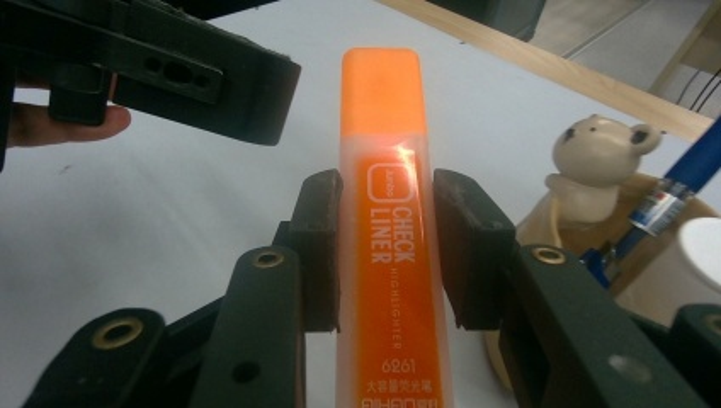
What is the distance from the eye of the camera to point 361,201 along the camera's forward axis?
0.09m

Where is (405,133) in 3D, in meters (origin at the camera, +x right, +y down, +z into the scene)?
(0.012, -0.018, 0.094)

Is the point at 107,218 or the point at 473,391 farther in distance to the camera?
the point at 107,218

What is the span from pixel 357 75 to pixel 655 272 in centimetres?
10.3

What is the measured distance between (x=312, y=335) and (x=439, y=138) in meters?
0.17

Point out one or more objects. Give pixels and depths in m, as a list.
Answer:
- blue pen (686, 182): 0.130 m
- tan bear-shaped pen holder (596, 153): 0.119 m
- orange highlighter (381, 109): 0.098 m

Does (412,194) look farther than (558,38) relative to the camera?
No

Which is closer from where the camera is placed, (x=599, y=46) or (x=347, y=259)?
(x=347, y=259)

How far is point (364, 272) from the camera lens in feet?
0.26

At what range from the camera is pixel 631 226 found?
0.14m

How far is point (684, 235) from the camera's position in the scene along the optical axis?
0.10 m

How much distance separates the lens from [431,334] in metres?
0.07

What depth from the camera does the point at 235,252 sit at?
0.661 ft

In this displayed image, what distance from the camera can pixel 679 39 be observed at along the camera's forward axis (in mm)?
2108

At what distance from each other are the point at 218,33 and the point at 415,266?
0.221ft

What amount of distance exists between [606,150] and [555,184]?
21mm

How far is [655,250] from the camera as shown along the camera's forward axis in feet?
0.49

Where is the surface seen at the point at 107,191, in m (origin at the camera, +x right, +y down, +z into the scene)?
(-0.154, -0.008, 0.225)
